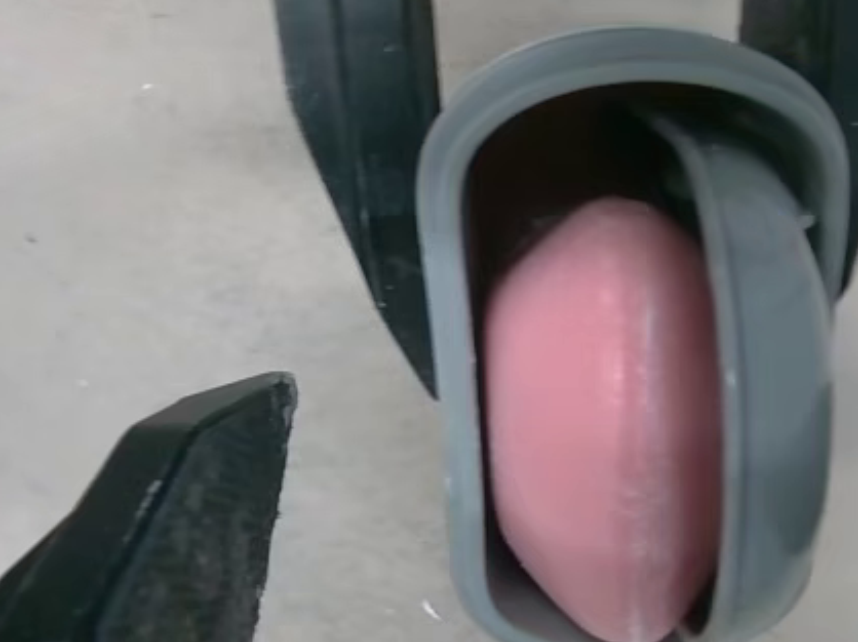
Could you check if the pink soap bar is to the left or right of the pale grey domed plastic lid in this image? left
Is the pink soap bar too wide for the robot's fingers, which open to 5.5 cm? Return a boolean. False
